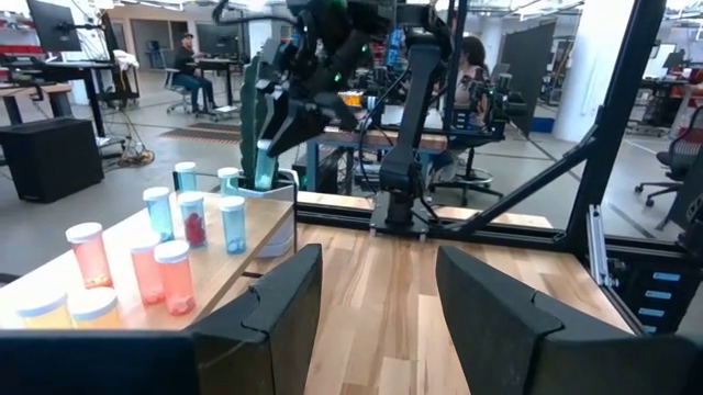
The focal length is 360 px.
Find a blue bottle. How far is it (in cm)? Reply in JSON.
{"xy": [157, 193], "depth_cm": 40.2}
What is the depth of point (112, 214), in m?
2.597
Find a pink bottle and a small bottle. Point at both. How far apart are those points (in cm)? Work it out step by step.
Pink bottle: pixel (147, 272), depth ≈ 30.8 cm
Small bottle: pixel (171, 251), depth ≈ 28.9 cm
Difference across the image ≈ 3.8 cm
Depth difference = 30.8 - 28.9 = 1.9 cm
Distance = √(difference across the image² + depth difference²) = √(3.8² + 1.9²) = 4.2 cm
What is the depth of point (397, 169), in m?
0.718
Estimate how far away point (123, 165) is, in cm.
359.1
